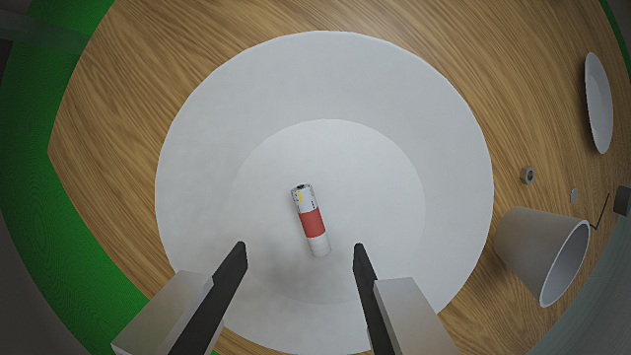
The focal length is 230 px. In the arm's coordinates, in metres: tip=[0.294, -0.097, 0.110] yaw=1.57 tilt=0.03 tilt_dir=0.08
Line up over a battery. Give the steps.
Battery: at (311, 220)
Where the gripper would land: (303, 230)
Error right in the image ≈ 0.007 m
Error up in the image ≈ 0.014 m
Image right, in the arm's axes = (cos(yaw), sin(yaw)) = (cos(1.57), sin(1.57)) = (0.001, 1.000)
Image up, in the arm's axes = (-sin(yaw), cos(yaw)) = (-1.000, 0.001)
Move = error right · image right + error up · image up = 0.007 · (0.001, 1.000) + 0.014 · (-1.000, 0.001) = (-0.014, 0.007) m
Goal = tip + move = (0.294, -0.097) + (-0.014, 0.007) = (0.280, -0.090) m
Length of the move = √((-0.014)² + 0.007²) = 0.016 m
Already lined up (within 0.02 m)? 0.016 < 0.02, so yes
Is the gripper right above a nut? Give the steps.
Nut: at (529, 177)
Where the gripper would land: (303, 230)
Error right in the image ≈ 0.218 m
Error up in the image ≈ 0.041 m
Image right, in the arm's axes = (cos(yaw), sin(yaw)) = (cos(1.57), sin(1.57)) = (0.001, 1.000)
Image up, in the arm's axes = (-sin(yaw), cos(yaw)) = (-1.000, 0.001)
Move = error right · image right + error up · image up = 0.218 · (0.001, 1.000) + 0.041 · (-1.000, 0.001) = (-0.041, 0.218) m
Goal = tip + move = (0.294, -0.097) + (-0.041, 0.218) = (0.253, 0.121) m
Length of the move = √((-0.041)² + 0.218²) = 0.222 m
Lined up (within 0.02 m)? 0.222 ≥ 0.02, so no
